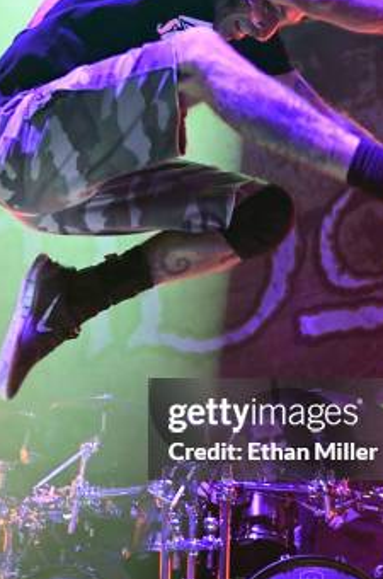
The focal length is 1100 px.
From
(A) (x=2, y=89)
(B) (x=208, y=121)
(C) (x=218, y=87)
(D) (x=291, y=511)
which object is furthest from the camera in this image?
(B) (x=208, y=121)

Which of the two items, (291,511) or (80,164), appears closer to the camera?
(80,164)

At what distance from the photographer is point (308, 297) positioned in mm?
4582

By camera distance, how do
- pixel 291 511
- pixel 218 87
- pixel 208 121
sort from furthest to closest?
pixel 208 121 → pixel 291 511 → pixel 218 87

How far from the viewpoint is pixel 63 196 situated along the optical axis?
2463 millimetres

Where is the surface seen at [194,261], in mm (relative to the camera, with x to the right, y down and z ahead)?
(9, -72, 2844)

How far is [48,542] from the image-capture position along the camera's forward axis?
415 cm

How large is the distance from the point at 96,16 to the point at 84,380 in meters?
2.43

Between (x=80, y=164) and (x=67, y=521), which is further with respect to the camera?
(x=67, y=521)

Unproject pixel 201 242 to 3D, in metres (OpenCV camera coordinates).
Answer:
(0.03, -0.12, 2.80)

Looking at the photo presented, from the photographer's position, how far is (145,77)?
2241mm

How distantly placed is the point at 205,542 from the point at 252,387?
66 centimetres

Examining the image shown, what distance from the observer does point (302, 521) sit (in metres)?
3.97

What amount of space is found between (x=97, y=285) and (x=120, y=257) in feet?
0.30

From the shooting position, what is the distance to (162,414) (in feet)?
14.0

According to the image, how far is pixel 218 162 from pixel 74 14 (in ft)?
7.20

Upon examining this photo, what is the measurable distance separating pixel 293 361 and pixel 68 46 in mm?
2281

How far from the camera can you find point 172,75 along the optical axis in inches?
86.7

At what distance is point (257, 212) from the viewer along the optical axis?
8.77 ft

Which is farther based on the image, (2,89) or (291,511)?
(291,511)

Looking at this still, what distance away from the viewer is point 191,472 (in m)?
4.04

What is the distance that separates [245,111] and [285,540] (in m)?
2.20

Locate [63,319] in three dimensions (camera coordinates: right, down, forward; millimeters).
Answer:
(-327, 76, 2853)
